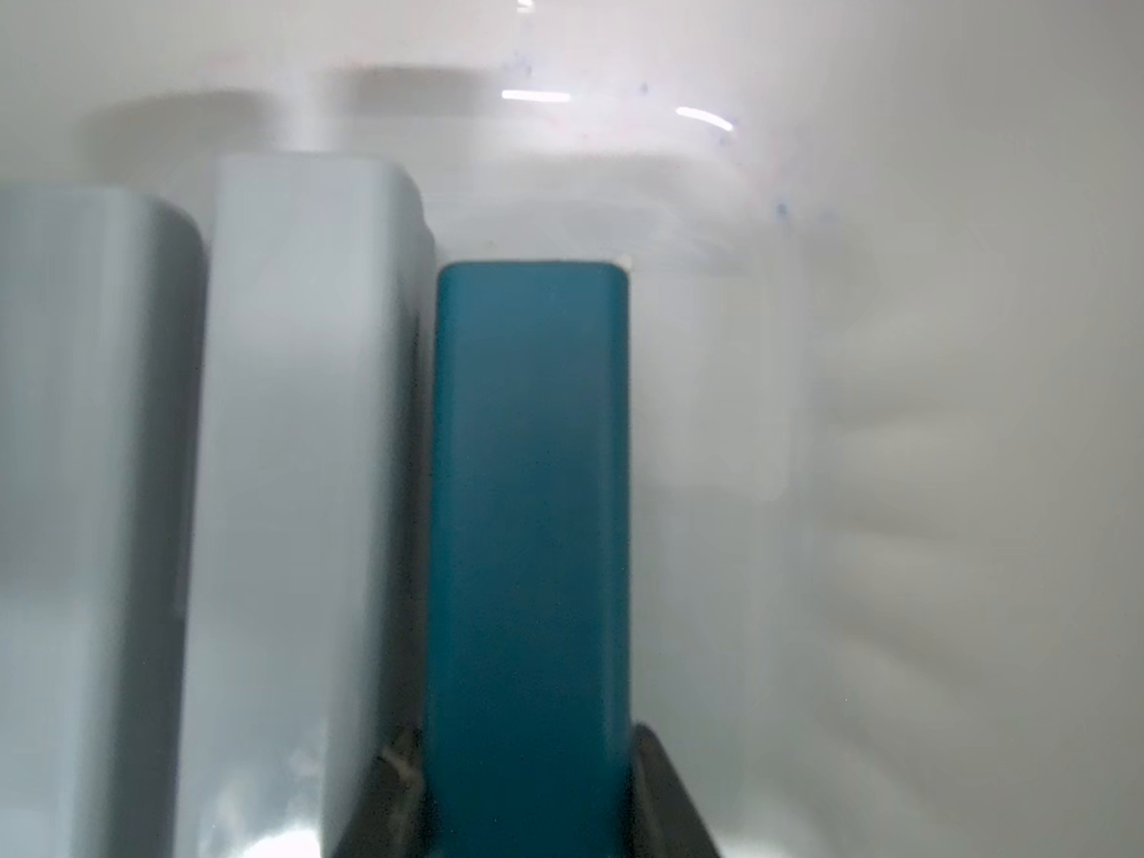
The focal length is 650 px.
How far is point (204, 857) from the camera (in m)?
0.085
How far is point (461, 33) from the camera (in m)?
0.120
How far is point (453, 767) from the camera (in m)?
0.081
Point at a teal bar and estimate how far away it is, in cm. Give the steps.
Position in the image: (532, 410)
Edges: (429, 620), (628, 620)
Apparent size = 628 − 429 = 199 px
Real size ≈ 2.6 cm
Distance = focal length × real size ÷ apparent size = 650 × 2.6 ÷ 199 = 8.5 cm
